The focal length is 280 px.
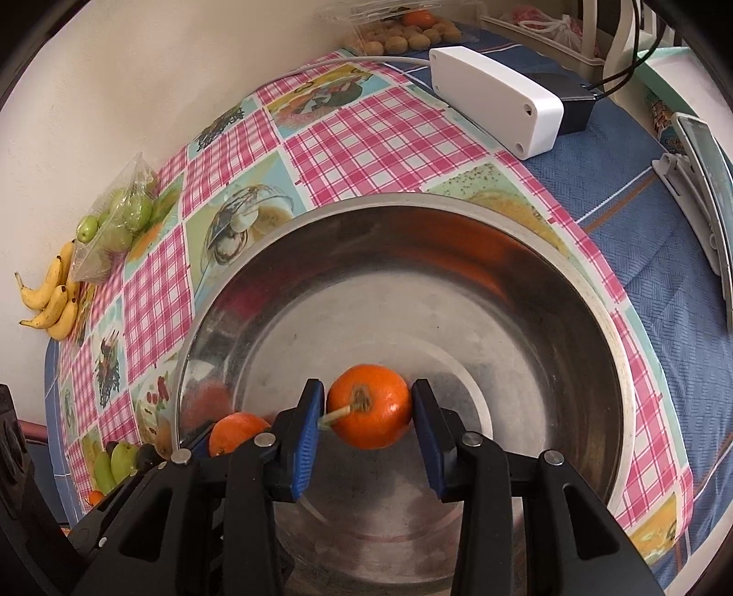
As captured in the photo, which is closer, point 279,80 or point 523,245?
point 523,245

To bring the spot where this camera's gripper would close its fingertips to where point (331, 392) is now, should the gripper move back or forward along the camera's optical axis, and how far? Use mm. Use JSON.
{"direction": "back", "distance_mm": 19}

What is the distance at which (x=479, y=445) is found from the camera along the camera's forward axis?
0.236ft

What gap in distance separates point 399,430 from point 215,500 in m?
0.07

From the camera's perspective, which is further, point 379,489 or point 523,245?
point 379,489

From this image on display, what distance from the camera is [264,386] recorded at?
0.495 ft

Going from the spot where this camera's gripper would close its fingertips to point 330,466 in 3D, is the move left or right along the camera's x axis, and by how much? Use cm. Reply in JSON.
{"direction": "left", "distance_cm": 1.9}

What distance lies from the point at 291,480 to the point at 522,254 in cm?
11.5

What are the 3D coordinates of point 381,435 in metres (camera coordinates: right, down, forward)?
(0.006, 0.046, 0.101)

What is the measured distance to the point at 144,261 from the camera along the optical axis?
0.23 meters

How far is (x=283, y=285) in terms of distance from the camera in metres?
0.15

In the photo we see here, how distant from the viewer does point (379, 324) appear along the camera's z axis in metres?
0.14

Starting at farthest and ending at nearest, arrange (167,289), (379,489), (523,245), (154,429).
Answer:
(167,289)
(154,429)
(379,489)
(523,245)

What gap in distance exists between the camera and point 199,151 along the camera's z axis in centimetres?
26.8

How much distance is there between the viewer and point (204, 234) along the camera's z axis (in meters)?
0.21

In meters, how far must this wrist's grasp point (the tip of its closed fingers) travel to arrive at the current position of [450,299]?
0.06

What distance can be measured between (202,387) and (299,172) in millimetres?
165

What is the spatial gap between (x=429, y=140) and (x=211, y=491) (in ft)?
0.73

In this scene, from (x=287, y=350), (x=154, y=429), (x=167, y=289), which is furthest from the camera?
(x=167, y=289)

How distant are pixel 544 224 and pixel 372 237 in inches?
3.86

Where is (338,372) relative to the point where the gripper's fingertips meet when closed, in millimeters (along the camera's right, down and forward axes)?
(-15, -7, 12)

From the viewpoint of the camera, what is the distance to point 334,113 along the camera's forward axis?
200 mm

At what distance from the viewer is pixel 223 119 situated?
0.894ft

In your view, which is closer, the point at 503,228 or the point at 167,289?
the point at 503,228

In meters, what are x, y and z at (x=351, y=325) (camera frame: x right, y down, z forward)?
(-0.007, 0.005, 0.146)

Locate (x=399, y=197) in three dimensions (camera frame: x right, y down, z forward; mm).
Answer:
(16, -54, 120)

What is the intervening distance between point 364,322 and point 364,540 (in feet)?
0.39
